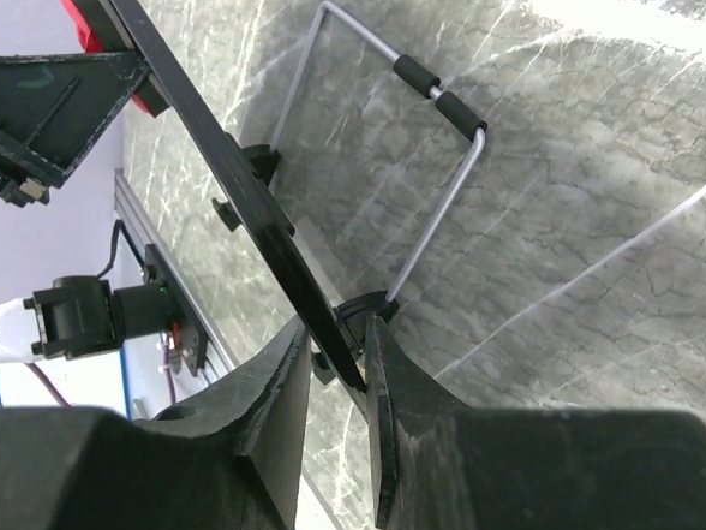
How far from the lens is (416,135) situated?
0.24 m

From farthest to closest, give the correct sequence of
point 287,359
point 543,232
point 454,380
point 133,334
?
point 133,334 → point 454,380 → point 543,232 → point 287,359

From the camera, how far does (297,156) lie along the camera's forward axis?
0.33 metres

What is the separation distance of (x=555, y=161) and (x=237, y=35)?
0.29 metres

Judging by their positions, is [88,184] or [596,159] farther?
[88,184]

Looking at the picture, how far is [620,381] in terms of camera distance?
17.6cm

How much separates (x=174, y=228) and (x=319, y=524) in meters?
0.37

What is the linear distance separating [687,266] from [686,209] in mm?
19

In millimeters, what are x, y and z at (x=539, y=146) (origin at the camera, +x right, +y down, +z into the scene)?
(75, -48, 189)

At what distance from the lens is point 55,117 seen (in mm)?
234

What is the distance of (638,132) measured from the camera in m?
0.16

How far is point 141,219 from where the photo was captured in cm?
68.1

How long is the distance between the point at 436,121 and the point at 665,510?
8.57 inches

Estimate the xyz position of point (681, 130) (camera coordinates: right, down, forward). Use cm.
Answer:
(10.6, -4.3, 15.0)

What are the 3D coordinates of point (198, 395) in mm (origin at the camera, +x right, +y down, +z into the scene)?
(-27, 23, 83)

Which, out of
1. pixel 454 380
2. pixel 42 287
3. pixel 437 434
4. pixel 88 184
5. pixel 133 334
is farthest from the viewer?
pixel 42 287

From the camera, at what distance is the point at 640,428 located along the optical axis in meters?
0.03

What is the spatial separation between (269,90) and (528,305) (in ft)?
0.81

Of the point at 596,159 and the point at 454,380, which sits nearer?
the point at 596,159

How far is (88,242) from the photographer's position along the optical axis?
0.80 metres

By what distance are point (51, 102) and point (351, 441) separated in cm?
26.7

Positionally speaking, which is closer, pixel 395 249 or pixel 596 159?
pixel 596 159

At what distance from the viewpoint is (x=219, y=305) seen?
48.5 cm
